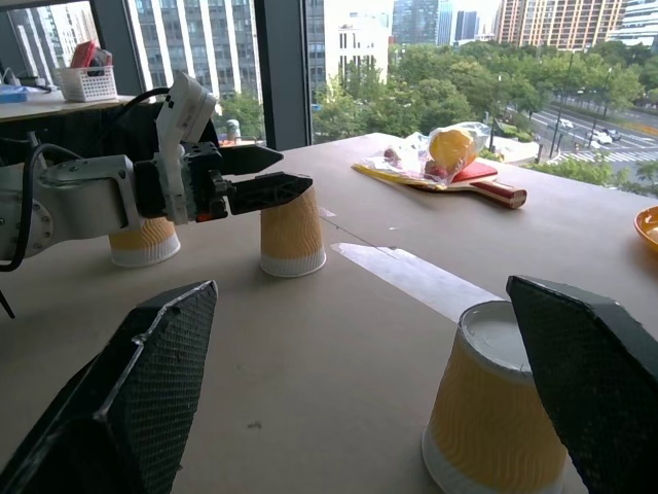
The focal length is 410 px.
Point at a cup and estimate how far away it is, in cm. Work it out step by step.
Position in the image: (293, 252)
Endpoints: (283, 204), (295, 275)
Size in the image = √((295 − 283)² + (275 − 204)²) = 72 px
Actual size ≈ 7.1 cm
Distance = focal length × actual size ÷ size in the image = 410 × 7.1 ÷ 72 = 40.4 cm
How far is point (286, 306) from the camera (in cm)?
35.6
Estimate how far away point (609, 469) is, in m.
0.07
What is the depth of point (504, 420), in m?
0.18
